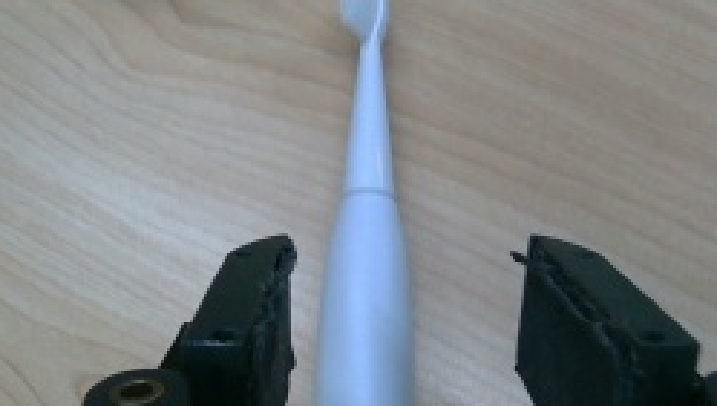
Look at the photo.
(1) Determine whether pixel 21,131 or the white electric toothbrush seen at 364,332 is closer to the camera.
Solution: the white electric toothbrush seen at 364,332
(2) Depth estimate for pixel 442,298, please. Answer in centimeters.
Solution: approx. 17.4 centimeters
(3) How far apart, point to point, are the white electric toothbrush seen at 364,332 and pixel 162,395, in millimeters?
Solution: approx. 93 millimeters
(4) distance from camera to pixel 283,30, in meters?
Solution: approx. 0.220 meters
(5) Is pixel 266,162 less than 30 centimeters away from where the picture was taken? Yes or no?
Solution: yes
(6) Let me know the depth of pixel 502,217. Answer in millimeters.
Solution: approx. 184 millimeters
